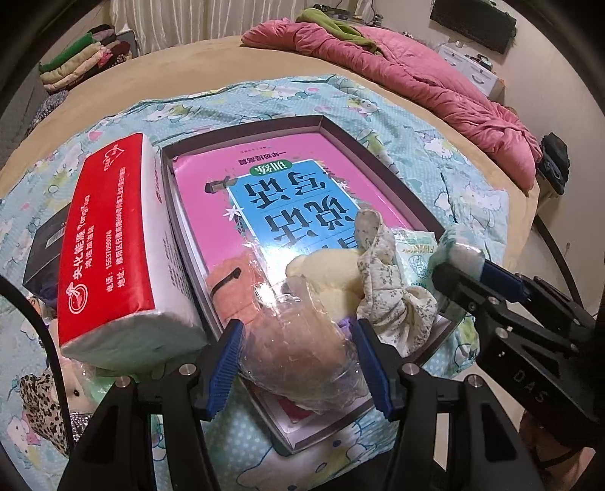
* **the tray at (367, 155) camera depth:** 0.255 metres
* **depth to the plastic-wrapped soft toy at (302, 351):** 0.093 metres
* **camera range to the surface at (231, 457):** 0.113 metres
* **lens-to-surface at (113, 282) distance:** 0.083 metres
